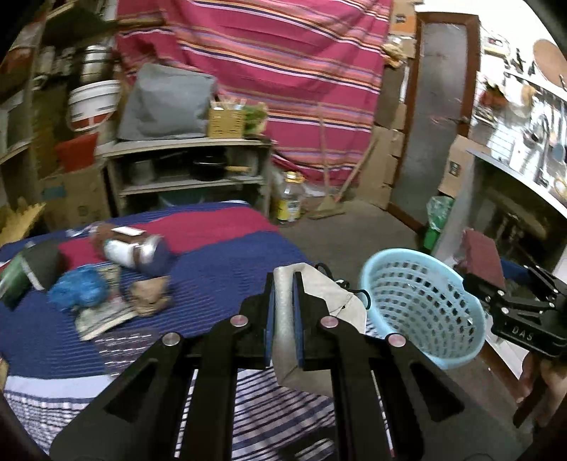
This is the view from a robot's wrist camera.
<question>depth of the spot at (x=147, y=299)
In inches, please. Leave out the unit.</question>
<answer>8.0</answer>
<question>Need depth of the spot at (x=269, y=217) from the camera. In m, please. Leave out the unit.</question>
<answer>1.373</answer>
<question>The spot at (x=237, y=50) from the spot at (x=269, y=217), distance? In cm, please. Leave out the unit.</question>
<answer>105.0</answer>
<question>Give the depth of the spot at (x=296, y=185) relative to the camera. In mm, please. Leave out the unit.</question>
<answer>1322</answer>
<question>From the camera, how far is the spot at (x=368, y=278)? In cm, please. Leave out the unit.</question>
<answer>29.1</answer>
